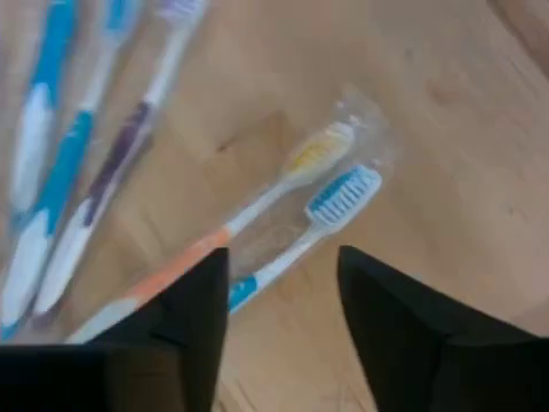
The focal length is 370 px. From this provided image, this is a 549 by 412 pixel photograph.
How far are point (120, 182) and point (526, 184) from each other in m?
0.173

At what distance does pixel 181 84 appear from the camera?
0.535 feet

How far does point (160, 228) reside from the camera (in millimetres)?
170

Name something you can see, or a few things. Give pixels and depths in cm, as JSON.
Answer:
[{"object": "table", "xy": [486, 136], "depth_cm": 15.2}]

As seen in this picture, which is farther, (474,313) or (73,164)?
(73,164)

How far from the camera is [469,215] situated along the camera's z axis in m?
0.155

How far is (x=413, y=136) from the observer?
15.5cm

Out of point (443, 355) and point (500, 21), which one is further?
point (500, 21)

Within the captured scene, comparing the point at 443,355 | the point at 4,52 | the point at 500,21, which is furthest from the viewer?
the point at 4,52

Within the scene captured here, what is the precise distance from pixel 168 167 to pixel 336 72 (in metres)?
0.084

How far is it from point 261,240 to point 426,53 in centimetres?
10.3

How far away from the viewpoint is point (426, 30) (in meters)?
0.152

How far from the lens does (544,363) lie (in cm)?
4.3

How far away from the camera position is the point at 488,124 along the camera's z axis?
15.2 cm

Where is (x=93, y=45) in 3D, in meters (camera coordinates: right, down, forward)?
(-0.083, -0.073, 0.164)

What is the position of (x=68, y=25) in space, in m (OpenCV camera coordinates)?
(-0.094, -0.082, 0.163)

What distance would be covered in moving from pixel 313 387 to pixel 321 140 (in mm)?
109

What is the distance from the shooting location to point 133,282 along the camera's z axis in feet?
0.566
